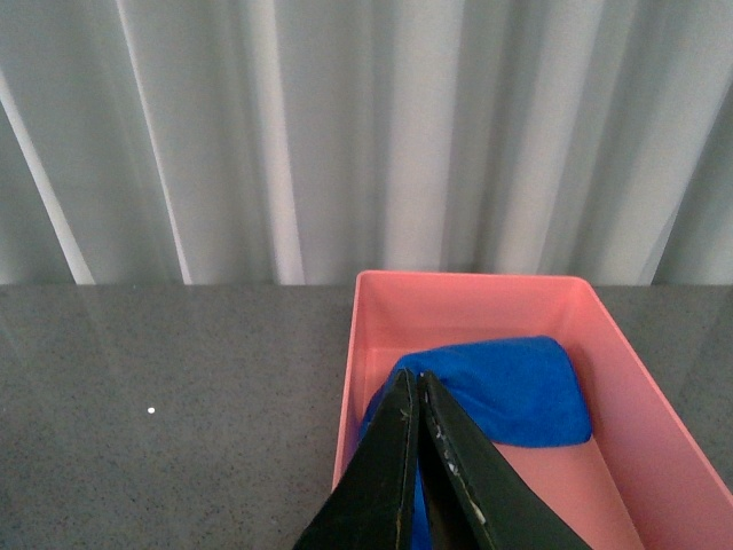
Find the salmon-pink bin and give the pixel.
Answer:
[458, 292]

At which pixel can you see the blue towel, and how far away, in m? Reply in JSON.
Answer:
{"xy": [515, 390], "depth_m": 0.420}

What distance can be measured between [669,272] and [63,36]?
0.836 metres

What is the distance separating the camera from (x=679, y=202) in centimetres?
57.2

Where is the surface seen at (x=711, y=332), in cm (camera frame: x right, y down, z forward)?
(43.5, 6.6, 57.0)

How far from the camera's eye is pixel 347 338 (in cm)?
55.9

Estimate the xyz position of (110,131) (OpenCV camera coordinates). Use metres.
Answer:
(-0.322, -0.188, 0.568)

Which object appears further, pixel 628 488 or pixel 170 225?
pixel 170 225

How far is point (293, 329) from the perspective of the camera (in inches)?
22.54

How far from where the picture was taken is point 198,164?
57.5 centimetres

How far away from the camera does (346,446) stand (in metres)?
0.316

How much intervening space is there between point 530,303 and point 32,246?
691 millimetres

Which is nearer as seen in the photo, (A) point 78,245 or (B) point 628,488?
(B) point 628,488

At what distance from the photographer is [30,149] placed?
0.543 m

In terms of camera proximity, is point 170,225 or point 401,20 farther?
point 170,225

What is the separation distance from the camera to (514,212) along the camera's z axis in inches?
23.66

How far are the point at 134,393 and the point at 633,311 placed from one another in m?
0.621

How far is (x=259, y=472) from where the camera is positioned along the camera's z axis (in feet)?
1.308

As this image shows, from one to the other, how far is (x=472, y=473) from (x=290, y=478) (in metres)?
0.366
